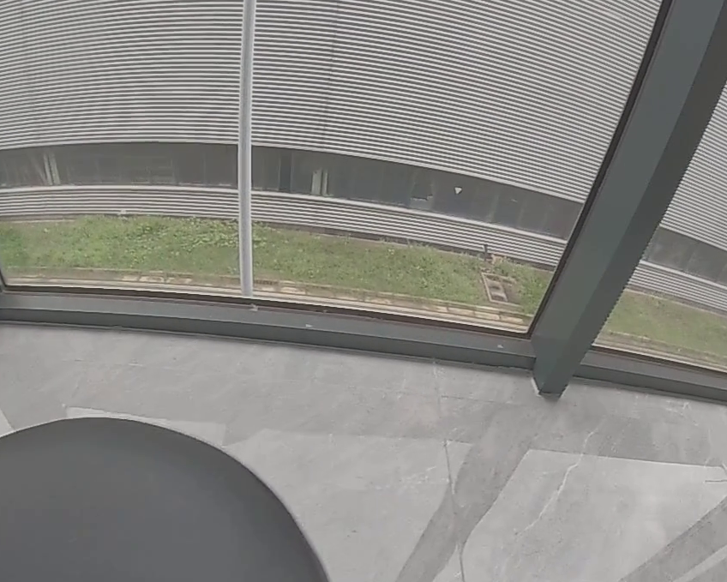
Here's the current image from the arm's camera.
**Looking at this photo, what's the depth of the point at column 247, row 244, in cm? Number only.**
100.2

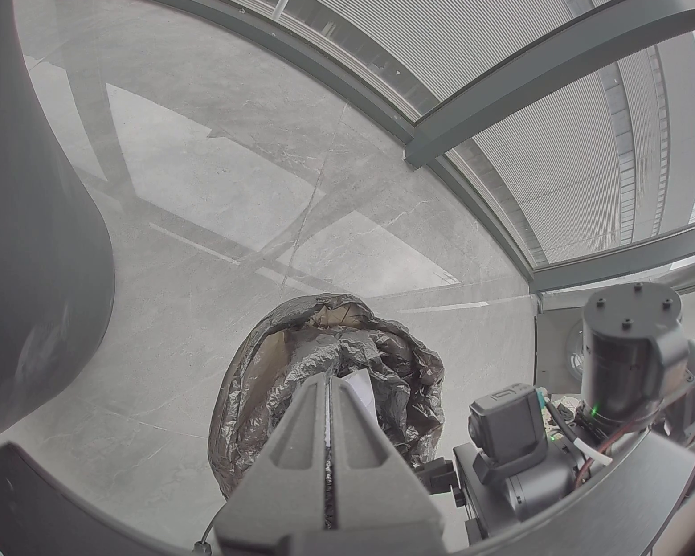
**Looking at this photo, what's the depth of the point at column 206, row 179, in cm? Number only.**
34.5

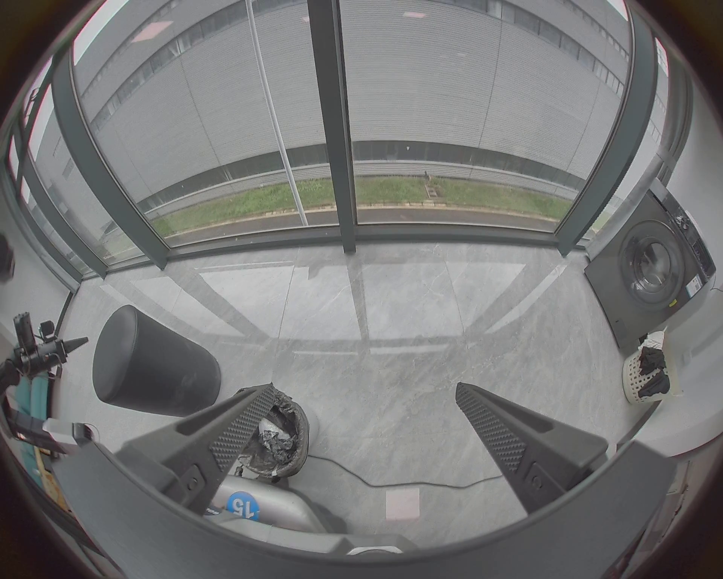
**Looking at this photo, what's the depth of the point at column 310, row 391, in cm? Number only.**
67.3

